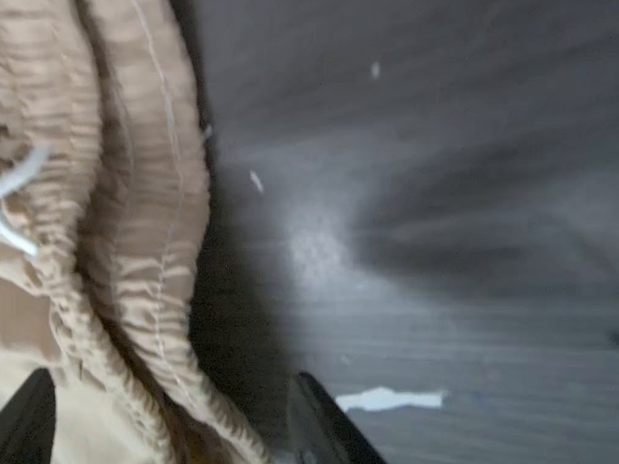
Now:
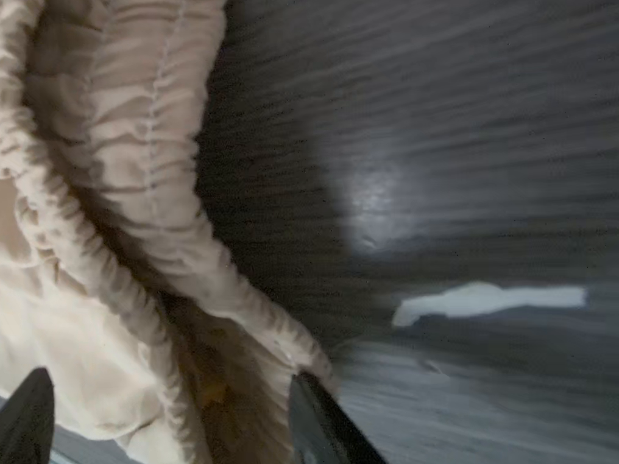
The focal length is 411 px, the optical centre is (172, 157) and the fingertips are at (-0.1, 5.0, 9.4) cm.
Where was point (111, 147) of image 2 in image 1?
[131, 297]
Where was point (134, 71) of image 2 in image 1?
[148, 245]
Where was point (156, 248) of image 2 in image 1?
[159, 369]
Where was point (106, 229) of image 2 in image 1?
[123, 350]
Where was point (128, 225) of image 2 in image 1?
[140, 350]
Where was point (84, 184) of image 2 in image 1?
[110, 317]
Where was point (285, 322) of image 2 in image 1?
[244, 431]
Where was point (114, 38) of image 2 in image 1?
[134, 215]
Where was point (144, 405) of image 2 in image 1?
out of view
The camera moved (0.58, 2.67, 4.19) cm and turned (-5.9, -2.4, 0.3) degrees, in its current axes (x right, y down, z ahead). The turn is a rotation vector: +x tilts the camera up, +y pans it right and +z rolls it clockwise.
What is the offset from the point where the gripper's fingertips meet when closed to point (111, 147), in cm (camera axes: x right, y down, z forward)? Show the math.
Match in image 1: (131, 297)
Lens distortion: small, but non-square pixels can throw off triangulation
Depth by eye ≈ 8.7 cm
Right of the camera = (x - centre x) * depth / focal length = (111 - 172) * 8.7 / 411 = -1.3 cm
Down from the camera = (y - centre y) * depth / focal length = (147 - 157) * 8.7 / 411 = -0.2 cm
From the fingertips = (right, down, depth) - fingertips = (-1.3, -0.2, 8.7) - (-0.1, 5.0, 9.4) = (-1.2, -5.2, -0.7) cm
Between the fingers? no
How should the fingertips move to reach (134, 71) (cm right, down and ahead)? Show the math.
Match in image 1: (148, 245)
Lens distortion: small, but non-square pixels can throw off triangulation
Depth by eye ≈ 8.5 cm
Right of the camera = (x - centre x) * depth / focal length = (134 - 172) * 8.5 / 411 = -0.8 cm
Down from the camera = (y - centre y) * depth / focal length = (71 - 157) * 8.5 / 411 = -1.8 cm
From the fingertips = (right, down, depth) - fingertips = (-0.8, -1.8, 8.5) - (-0.1, 5.0, 9.4) = (-0.7, -6.8, -0.9) cm
Between the fingers? no
